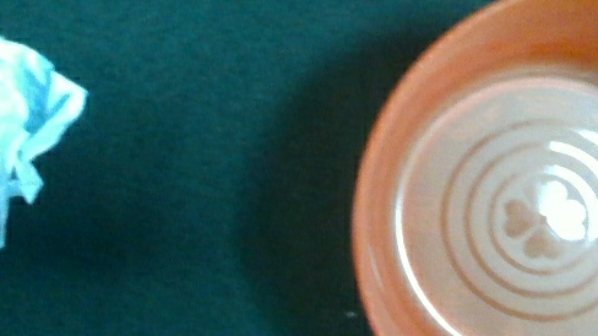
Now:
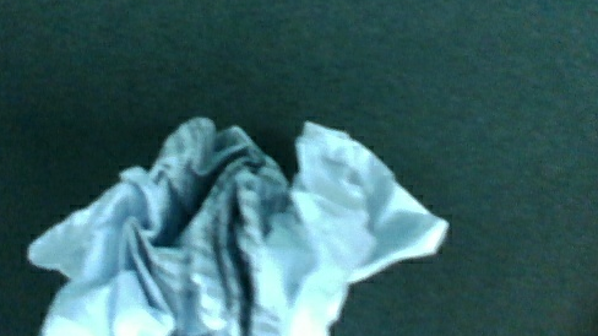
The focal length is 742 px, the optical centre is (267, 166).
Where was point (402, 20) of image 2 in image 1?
out of view
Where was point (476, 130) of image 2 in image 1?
[138, 27]
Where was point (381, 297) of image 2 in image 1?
[85, 170]
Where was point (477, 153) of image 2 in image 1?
[142, 45]
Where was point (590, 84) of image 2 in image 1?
out of view
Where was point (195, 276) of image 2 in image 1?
out of view
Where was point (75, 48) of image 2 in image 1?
out of view
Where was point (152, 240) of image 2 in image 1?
out of view
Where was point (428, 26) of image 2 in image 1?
out of view
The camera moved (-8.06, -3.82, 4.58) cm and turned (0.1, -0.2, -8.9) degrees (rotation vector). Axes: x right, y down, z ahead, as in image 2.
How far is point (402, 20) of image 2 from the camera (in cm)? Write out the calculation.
Match in image 1: out of view, so can't triangulate
Depth ≈ 17.8 cm
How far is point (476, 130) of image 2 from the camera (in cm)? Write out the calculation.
Match in image 1: (138, 27)
Lens distortion: small
With the camera's turn undone = (138, 27) rotated by (-0.1, 0.2, 8.9) degrees = (164, 10)
Shift in x = 164 − 476 = -312 px
Pixels from centre = 164 − 267 = -103 px
Depth = (focal length × move right − pixels from centre × move ahead) ÷ shift = (742 × (-8.06) − (-103) × 4.58) ÷ (-312) = (-5980.52 − (-471.74)) ÷ (-312) = -5508.78 ÷ (-312) = 17.7 cm
